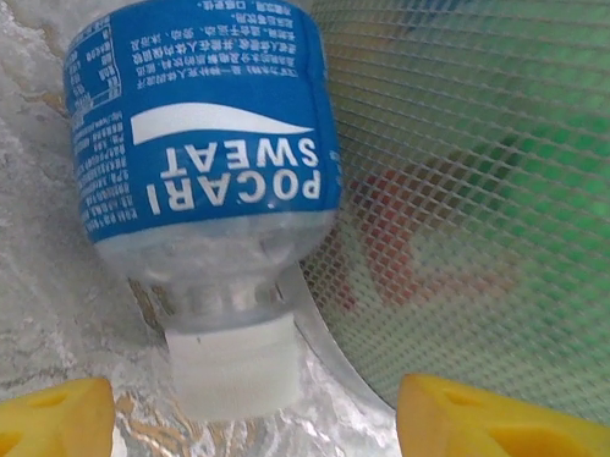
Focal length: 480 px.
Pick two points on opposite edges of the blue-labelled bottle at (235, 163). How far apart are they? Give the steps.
Actual size ≈ 5.8 cm
Endpoints: (77, 183), (337, 151)
Size in the image = √((337 − 77)² + (183 − 151)²) = 262 px
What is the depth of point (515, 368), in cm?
10.9
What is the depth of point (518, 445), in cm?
7.0
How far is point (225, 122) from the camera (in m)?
0.092
